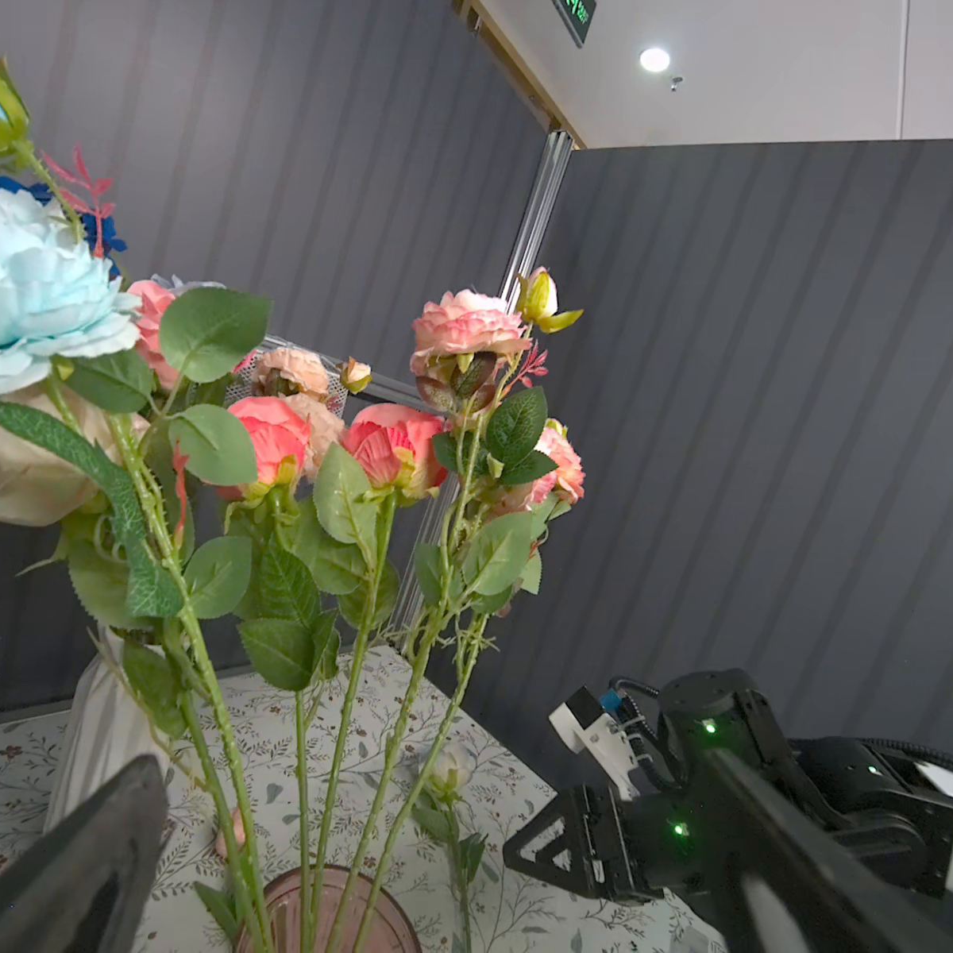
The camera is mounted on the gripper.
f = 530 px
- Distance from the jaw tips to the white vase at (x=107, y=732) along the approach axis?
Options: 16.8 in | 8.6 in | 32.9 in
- 8.6 in
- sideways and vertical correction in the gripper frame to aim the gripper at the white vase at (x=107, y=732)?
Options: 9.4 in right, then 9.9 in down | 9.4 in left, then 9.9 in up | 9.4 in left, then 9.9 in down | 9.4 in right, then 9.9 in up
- 9.4 in left, then 9.9 in down
